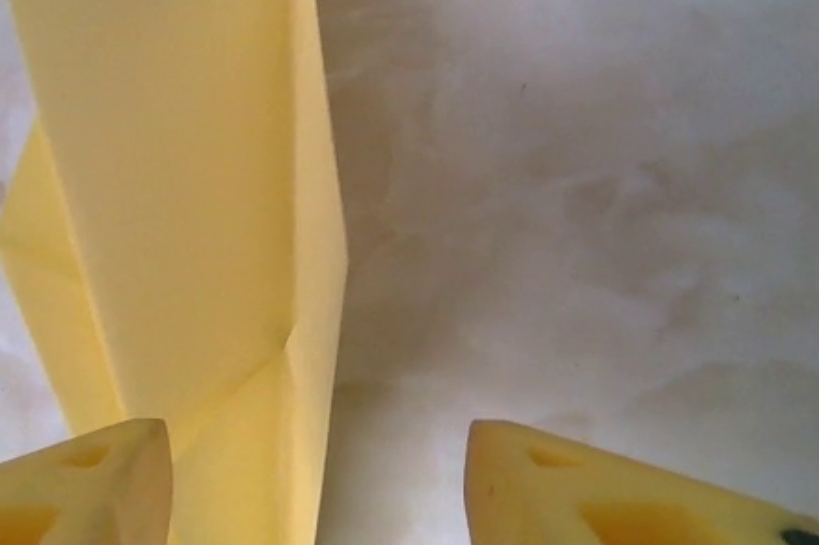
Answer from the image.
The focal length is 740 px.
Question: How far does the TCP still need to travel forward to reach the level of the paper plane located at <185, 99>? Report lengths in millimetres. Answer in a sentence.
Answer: In the pointing direction, the distance still to close between the jaws and the paper plane located at <185, 99> is 57 mm.

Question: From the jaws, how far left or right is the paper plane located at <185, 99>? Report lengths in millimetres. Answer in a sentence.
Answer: Measured left/right from the fingertips, the paper plane located at <185, 99> sits 24 mm to the left.

